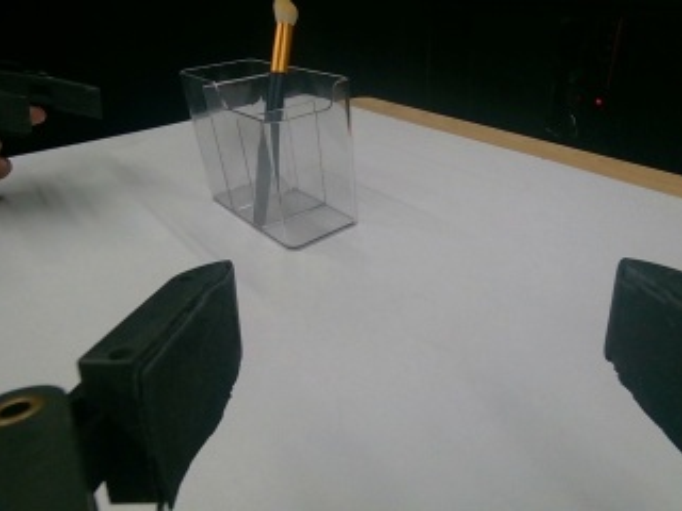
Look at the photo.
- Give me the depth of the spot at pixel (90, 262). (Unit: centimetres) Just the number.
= 32.1
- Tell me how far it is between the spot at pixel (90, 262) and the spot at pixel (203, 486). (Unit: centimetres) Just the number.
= 20.3
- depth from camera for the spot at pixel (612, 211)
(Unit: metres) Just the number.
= 0.324
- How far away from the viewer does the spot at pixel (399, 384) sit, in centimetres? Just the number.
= 20.6
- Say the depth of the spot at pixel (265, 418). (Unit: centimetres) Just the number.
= 19.7
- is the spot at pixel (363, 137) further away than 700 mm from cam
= no
